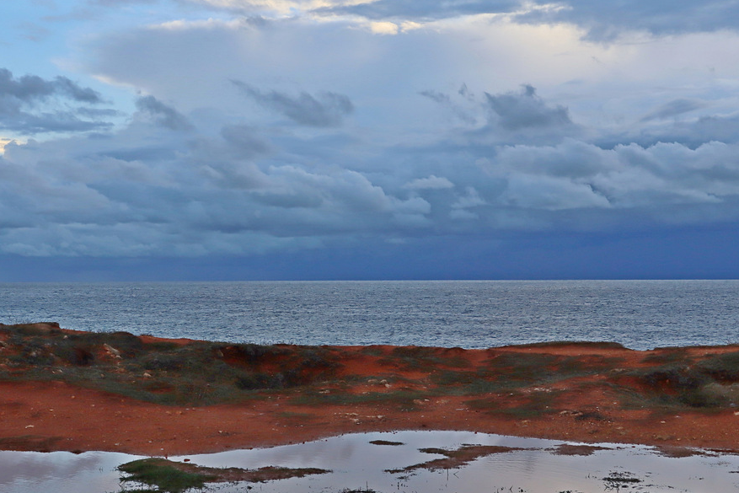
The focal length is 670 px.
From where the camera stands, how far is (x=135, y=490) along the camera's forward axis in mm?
16698

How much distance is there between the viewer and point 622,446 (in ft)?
77.1

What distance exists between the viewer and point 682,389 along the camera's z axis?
1272 inches

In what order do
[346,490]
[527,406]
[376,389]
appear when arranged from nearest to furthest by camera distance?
[346,490]
[527,406]
[376,389]

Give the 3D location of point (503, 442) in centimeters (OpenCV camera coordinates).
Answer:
(473, 700, 2351)

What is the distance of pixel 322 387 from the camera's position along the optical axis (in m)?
34.7

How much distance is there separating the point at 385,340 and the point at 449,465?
5669cm

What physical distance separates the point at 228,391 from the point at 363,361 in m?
10.3

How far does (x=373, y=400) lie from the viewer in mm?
31022

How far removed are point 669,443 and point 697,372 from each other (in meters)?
11.1

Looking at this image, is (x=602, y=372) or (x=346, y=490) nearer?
(x=346, y=490)

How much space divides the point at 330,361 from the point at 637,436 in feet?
66.4

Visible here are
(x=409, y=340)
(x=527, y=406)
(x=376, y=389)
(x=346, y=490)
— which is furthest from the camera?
(x=409, y=340)

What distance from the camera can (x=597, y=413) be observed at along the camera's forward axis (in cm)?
2762

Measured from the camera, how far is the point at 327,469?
19441 mm

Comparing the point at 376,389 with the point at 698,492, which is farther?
the point at 376,389

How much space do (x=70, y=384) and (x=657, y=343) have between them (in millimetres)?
62557

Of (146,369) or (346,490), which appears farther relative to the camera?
(146,369)

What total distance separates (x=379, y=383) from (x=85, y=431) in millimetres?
15999

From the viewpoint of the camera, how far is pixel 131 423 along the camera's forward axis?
25.2 meters

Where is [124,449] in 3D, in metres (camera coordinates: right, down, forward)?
(-8.24, 6.85, 21.69)

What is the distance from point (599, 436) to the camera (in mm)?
24806

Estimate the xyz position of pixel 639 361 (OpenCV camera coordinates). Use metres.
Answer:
(15.33, 6.62, 38.41)
